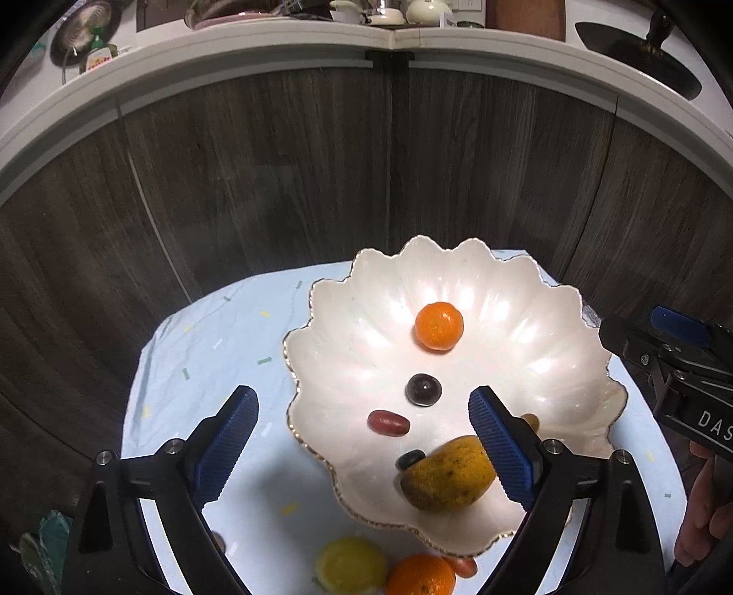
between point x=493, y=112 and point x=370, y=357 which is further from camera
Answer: point x=493, y=112
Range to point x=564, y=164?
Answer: approximately 27.6 centimeters
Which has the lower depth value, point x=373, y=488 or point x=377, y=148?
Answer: point x=373, y=488
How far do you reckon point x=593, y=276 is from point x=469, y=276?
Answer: approximately 24.8 centimeters
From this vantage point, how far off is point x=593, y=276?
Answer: approximately 32.8 centimeters
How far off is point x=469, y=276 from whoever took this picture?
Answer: approximately 28.4 centimeters
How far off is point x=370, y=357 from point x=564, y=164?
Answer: approximately 36.8 centimeters
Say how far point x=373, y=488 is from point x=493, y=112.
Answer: approximately 47.3 centimeters
